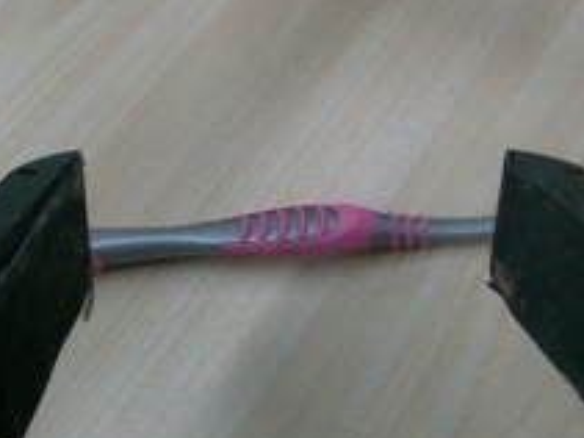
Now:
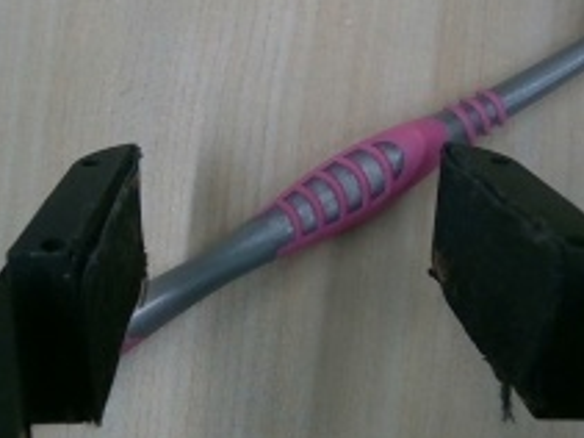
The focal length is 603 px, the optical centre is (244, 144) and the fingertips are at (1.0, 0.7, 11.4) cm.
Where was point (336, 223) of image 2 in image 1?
[273, 245]
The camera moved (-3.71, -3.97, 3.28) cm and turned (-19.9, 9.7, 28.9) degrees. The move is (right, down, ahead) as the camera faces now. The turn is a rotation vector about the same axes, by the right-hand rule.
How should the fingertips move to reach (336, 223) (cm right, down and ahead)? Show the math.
Same point in image 1: (273, 245)
Lens distortion: small
Without the rotation = (273, 245) rotated by (19.9, -9.7, -28.9) degrees = (167, 41)
Parallax in y = 41 - 223 = -182 px
Pixels from centre = 41 - 144 = -103 px
Depth = (focal length · move down - pixels from centre · move ahead) / parallax = (603 · (-3.97) - (-103) · 3.28) / (-182) = (-2393.91 - (-337.84)) / (-182) = -2056.07 / (-182) = 11.3 cm
Right of the camera = (x - centre x) · depth / focal length = (336 - 244) · 11.3 / 603 = 1.7 cm
Down from the camera = (y - centre y) · depth / focal length = (223 - 144) · 11.3 / 603 = 1.5 cm
From the fingertips = (right, down, depth) - fingertips = (1.7, 1.5, 11.3) - (1.0, 0.7, 11.4) = (0.7, 0.8, -0.1) cm
Between the fingers? yes
